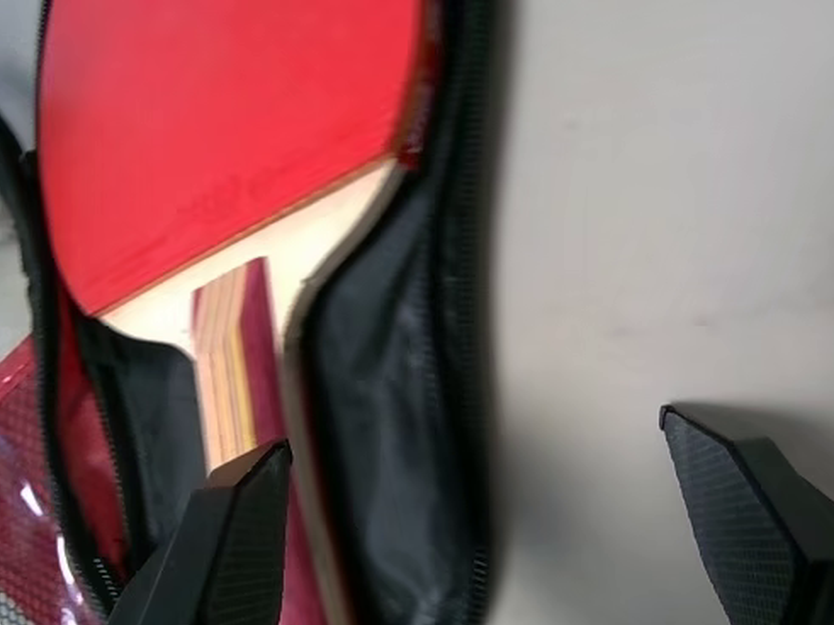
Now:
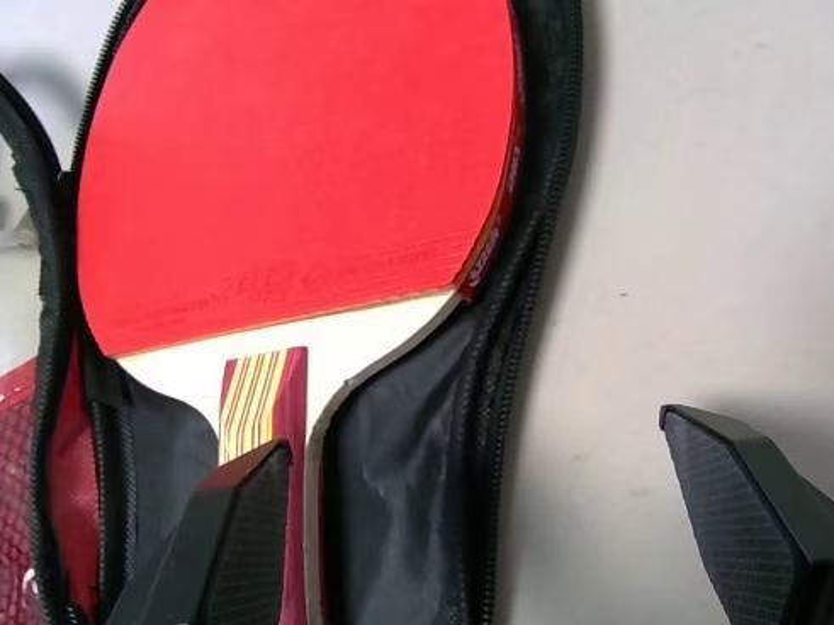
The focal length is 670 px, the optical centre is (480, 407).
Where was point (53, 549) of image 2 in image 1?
[76, 511]
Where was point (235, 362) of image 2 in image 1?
[202, 290]
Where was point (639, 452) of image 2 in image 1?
[617, 290]
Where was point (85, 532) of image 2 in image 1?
[104, 488]
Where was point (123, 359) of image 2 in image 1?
[104, 315]
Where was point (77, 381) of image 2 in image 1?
[72, 346]
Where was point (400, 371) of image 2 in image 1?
[359, 260]
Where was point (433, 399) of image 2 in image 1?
[397, 282]
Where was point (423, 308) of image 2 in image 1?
[365, 187]
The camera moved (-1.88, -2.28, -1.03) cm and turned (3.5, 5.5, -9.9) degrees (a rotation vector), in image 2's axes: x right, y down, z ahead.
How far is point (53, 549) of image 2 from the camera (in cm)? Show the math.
Same point in image 1: (76, 511)
Lens distortion: small
With the camera's turn undone = (76, 511) rotated by (-3.5, -5.5, 9.9) degrees = (-38, 479)
Shift in x = -38 - 53 = -91 px
Pixels from centre = -38 - 480 = -518 px
Depth = (focal length * move right - pixels from centre * move ahead) / shift = (670 * (-1.88) - (-518) * (-1.03)) / (-91) = (-1259.6 - 533.54) / (-91) = -1793.14 / (-91) = 19.7 cm
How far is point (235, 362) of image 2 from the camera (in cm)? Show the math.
Same point in image 1: (202, 290)
Lens distortion: small
With the camera's turn undone = (202, 290) rotated by (-3.5, -5.5, 9.9) degrees = (149, 274)
Shift in y = 274 - 362 = -88 px
Pixels from centre = 274 - 407 = -133 px
Depth = (focal length * move down - pixels from centre * move ahead) / shift = (670 * (-2.28) - (-133) * (-1.03)) / (-88) = (-1527.6 - 136.99) / (-88) = -1664.59 / (-88) = 18.9 cm
